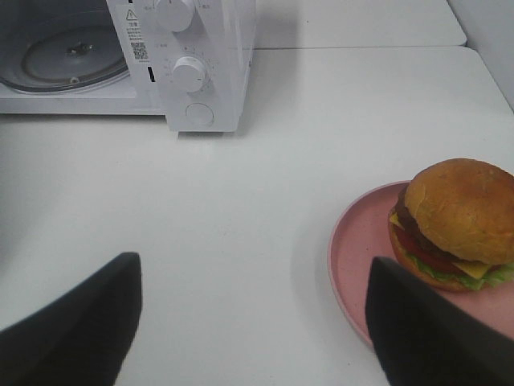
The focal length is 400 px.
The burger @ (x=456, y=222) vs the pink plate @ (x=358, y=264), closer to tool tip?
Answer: the burger
